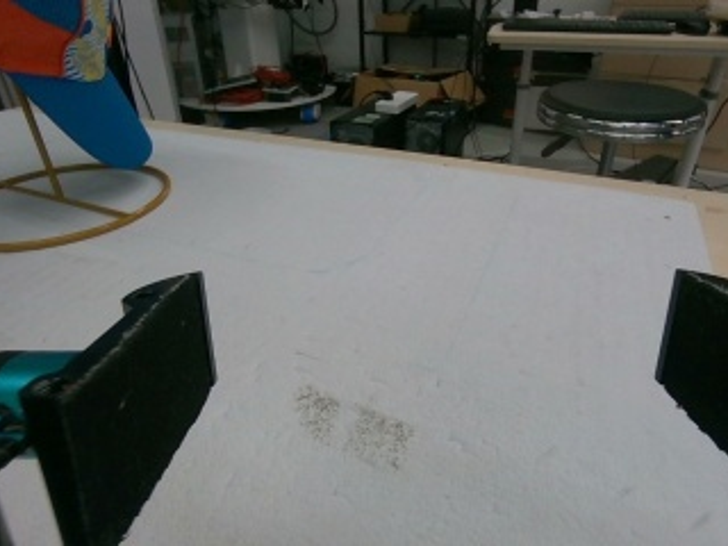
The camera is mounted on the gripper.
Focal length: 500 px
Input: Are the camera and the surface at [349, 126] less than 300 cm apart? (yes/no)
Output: yes
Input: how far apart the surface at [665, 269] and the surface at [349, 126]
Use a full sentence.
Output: Taking depth into account, the surface at [665, 269] and the surface at [349, 126] are 143 cm apart.
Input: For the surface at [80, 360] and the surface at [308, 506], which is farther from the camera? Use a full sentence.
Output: Seen from the camera, of the surface at [80, 360] and the surface at [308, 506] the further one is the surface at [308, 506].
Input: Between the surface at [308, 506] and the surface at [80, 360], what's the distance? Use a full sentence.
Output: Taking depth into account, the surface at [308, 506] and the surface at [80, 360] are 12 cm apart.
